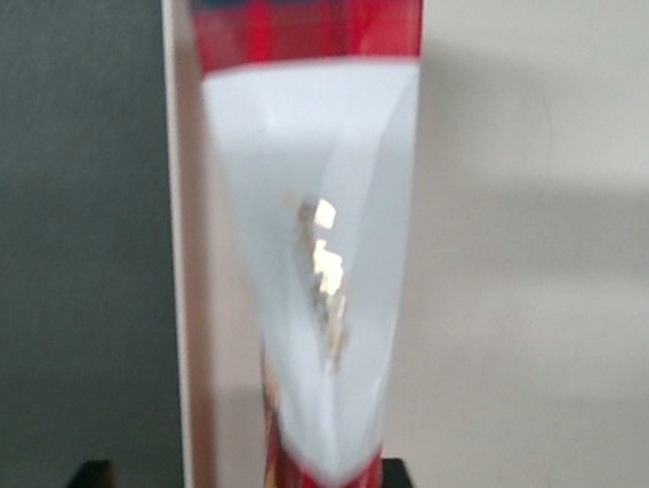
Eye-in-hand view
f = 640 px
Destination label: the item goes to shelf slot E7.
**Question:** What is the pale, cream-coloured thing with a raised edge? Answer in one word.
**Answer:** Tray

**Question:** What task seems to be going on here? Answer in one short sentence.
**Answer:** The gripper seems to be picking up or placing a packaged item.

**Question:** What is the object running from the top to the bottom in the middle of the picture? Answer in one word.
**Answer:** Package

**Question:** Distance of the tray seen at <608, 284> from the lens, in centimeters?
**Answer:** 21.9

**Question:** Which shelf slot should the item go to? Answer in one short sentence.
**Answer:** The item should go to shelf slot E7.

